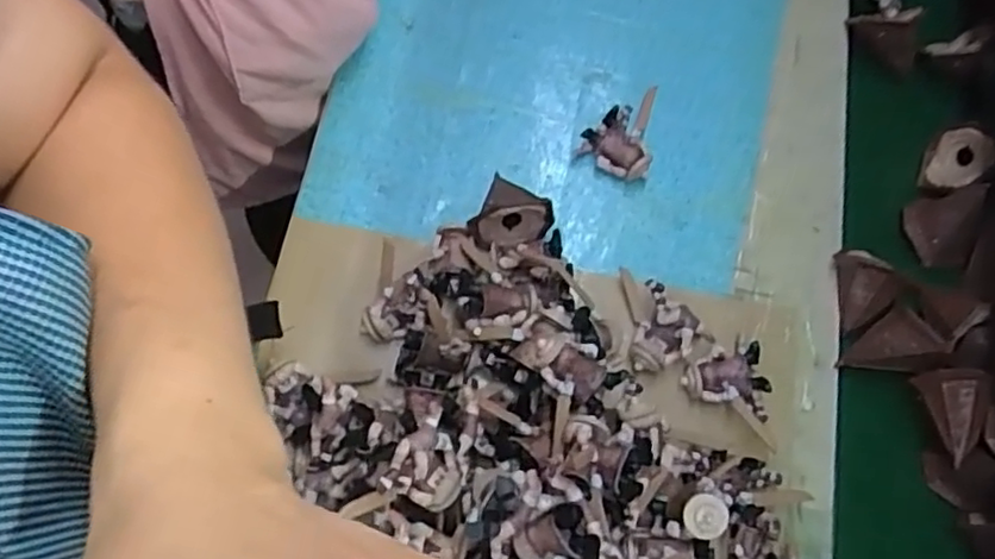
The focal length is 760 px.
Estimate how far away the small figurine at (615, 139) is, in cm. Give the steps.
Edge pixels: (644, 95), (644, 178)
Physical size ≈ 6.9 cm
Apparent size = 178 - 95 = 83 px
Distance from the camera = focal length * physical size / apparent size = 760 * 6.9 / 83 = 63.2 cm
